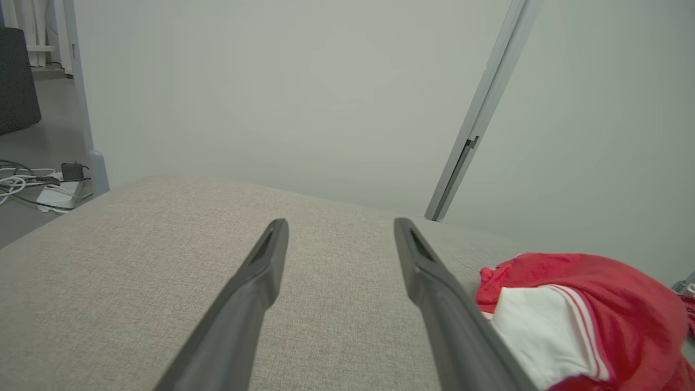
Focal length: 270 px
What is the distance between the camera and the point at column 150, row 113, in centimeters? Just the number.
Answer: 66.7
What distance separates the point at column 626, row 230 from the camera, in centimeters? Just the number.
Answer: 82.0
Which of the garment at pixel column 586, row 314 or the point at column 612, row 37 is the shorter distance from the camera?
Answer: garment at pixel column 586, row 314
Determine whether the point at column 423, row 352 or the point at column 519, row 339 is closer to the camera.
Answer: point at column 519, row 339
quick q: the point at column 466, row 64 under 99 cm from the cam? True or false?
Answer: true
